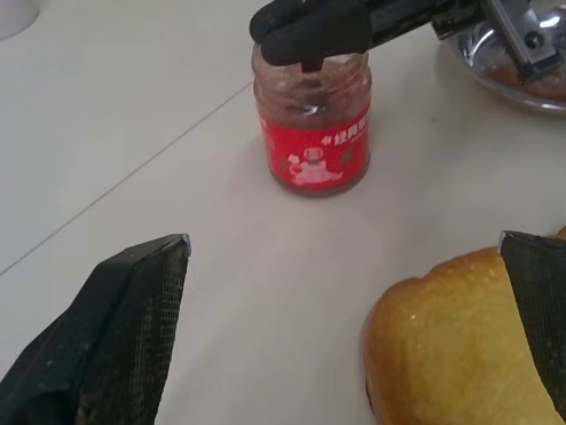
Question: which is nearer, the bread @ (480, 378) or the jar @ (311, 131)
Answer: the bread

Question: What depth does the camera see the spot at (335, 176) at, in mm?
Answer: 231 mm

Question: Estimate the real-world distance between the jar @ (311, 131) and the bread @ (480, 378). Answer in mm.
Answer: 123 mm

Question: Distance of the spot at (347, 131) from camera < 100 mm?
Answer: nope

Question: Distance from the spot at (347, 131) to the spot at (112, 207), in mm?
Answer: 142 mm

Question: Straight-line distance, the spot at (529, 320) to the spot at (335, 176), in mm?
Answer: 151 mm

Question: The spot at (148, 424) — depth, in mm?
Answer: 78 mm

